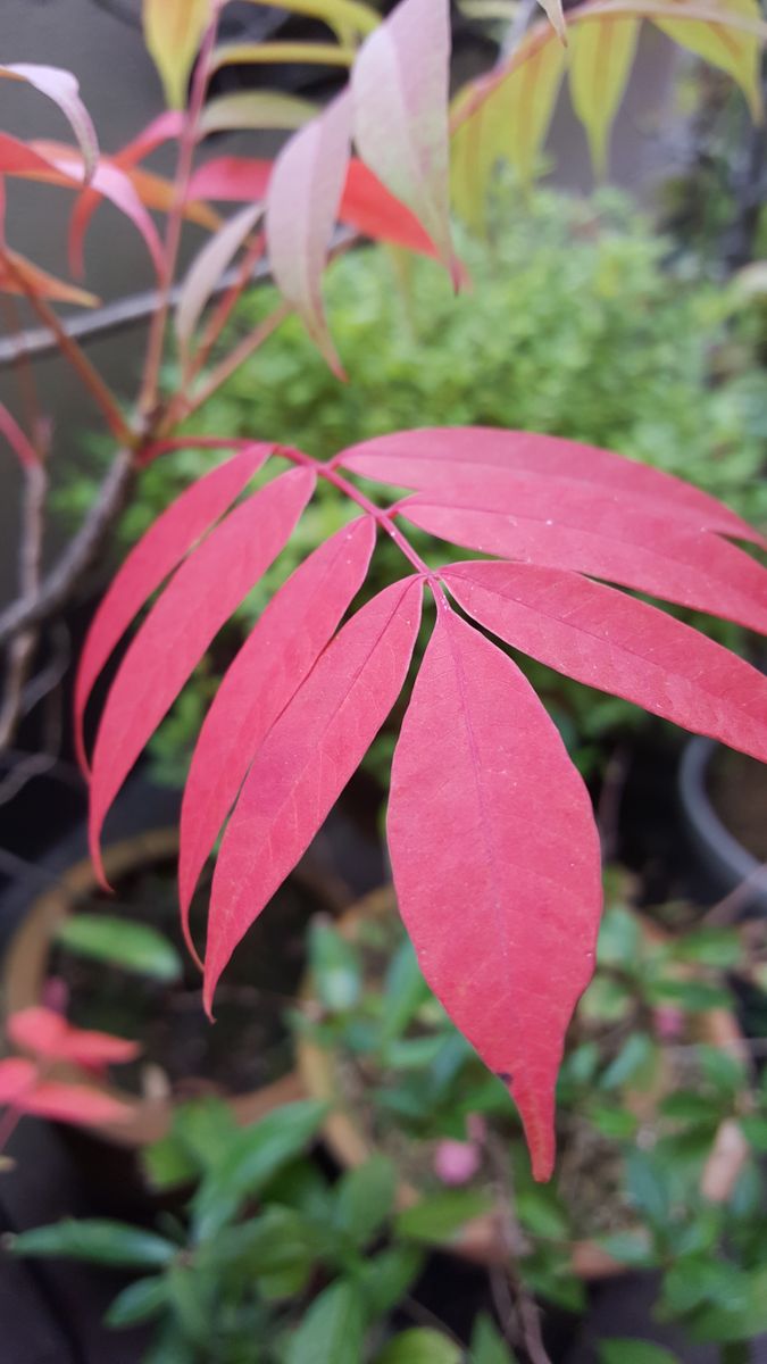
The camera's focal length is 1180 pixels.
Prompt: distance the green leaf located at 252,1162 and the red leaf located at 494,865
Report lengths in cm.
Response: ~19.8 cm

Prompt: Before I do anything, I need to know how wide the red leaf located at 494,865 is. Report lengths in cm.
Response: Around 2.7 cm, I'd say.

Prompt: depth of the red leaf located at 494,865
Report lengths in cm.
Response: It's 15.7 cm away.

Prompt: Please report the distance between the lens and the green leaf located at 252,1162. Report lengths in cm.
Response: Depth: 31.8 cm.

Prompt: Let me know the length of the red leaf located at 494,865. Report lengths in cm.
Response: Roughly 7.7 cm at its longest.

